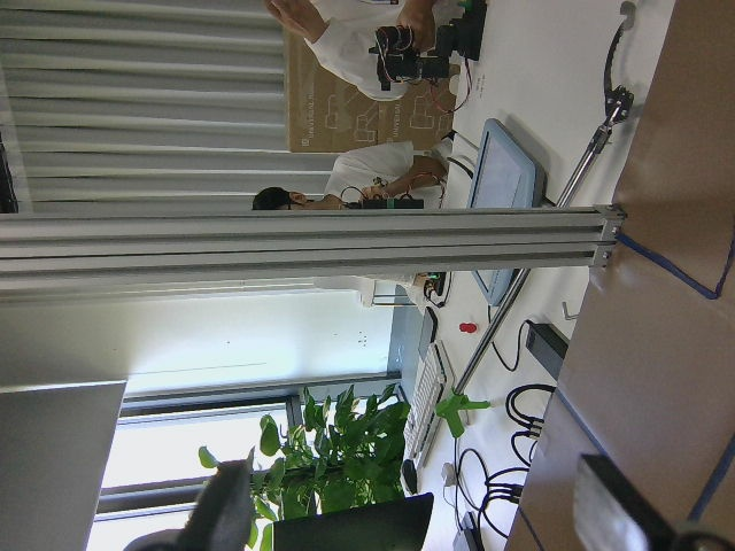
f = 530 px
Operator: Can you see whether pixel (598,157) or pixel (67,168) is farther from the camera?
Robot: Pixel (67,168)
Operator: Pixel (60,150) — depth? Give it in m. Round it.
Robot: 3.2 m
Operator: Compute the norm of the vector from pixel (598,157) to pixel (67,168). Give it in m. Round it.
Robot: 3.3 m
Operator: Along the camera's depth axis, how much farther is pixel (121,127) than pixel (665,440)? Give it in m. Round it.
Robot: 2.6 m
